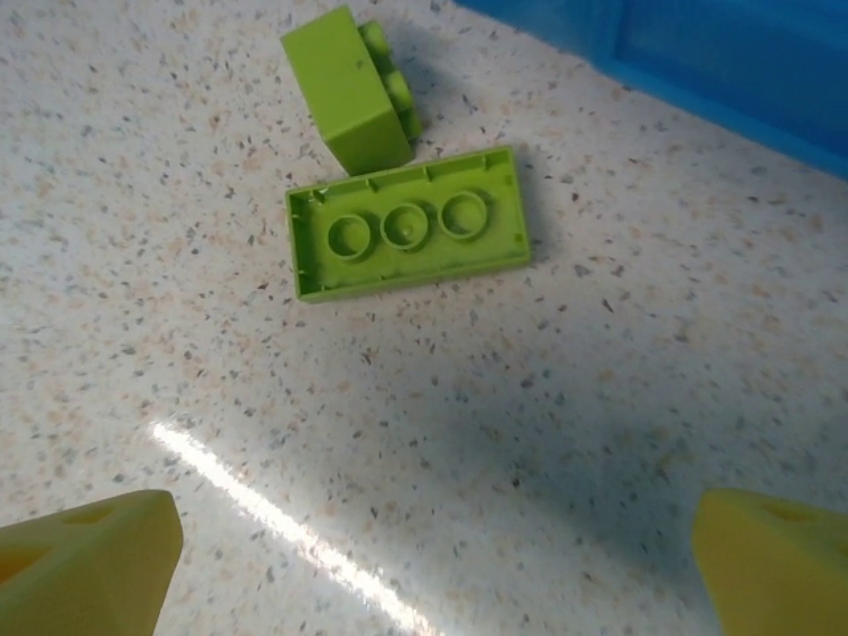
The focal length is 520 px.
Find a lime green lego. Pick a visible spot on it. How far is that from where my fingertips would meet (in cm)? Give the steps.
Where the fingertips would meet: pixel (433, 516), depth ≈ 9.3 cm
Lime green lego: pixel (358, 96), depth ≈ 12.6 cm
Forward = object depth - fingertip depth = 12.6 - 9.3 = 3.3 cm
Right of the fingertips ≈ -1.8 cm
Down from the fingertips ≈ -9.0 cm
Total distance = √(forward² + right² + down²) = √(3.3² + (-1.8)² + (-9.0)²) = 9.8 cm
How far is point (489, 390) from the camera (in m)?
0.145
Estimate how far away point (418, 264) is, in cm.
14.4
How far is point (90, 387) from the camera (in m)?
0.164
